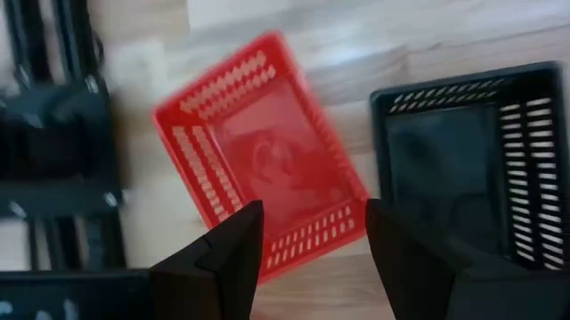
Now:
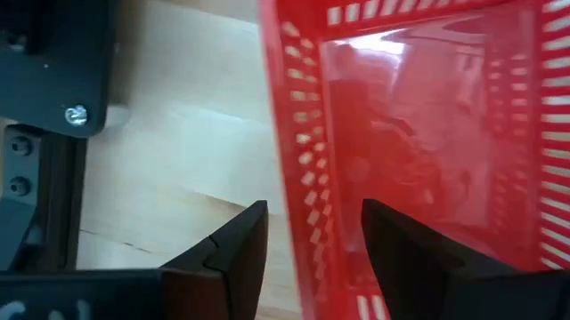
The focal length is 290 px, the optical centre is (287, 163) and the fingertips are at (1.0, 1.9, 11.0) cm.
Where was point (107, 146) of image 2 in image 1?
[130, 213]
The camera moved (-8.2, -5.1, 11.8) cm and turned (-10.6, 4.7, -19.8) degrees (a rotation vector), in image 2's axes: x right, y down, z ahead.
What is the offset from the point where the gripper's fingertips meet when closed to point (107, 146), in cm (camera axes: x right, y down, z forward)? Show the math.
Match in image 1: (130, 213)
Lens distortion: small
Without the rotation = (130, 213) rotated by (10.6, -4.7, 19.8) degrees = (99, 98)
Disparity in y = 98 - 146 = -48 px
Pixels from centre = 98 - 163 = -65 px
Depth = (focal length × move down - pixels from centre × move ahead) / disparity = (290 × (-5.1) - (-65) × 11.8) / (-48) = (-1479 - (-767)) / (-48) = -712 / (-48) = 14.8 cm
Right of the camera ≈ -9.3 cm
Down from the camera ≈ -0.9 cm
Offset = (right, down, depth) - fingertips = (-9.3, -0.9, 14.8) - (1.0, 1.9, 11.0) = (-10.3, -2.8, 3.8) cm
Between the fingers? no
